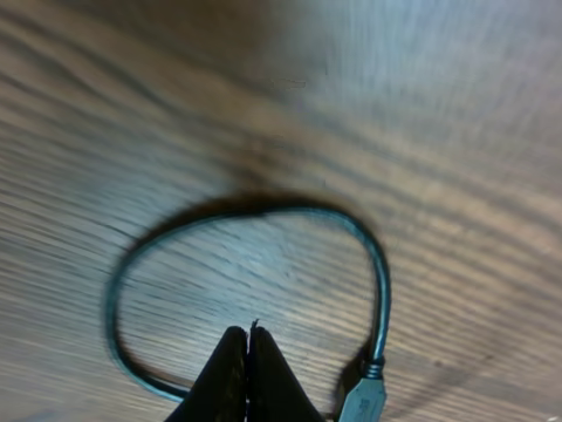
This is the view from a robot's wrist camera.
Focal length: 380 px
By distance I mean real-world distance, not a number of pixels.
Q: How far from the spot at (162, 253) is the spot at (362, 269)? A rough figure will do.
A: 6 cm
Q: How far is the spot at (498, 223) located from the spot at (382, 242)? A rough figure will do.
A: 3 cm
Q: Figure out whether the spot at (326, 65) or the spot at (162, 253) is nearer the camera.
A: the spot at (326, 65)
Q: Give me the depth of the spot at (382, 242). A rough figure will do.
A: 12 cm
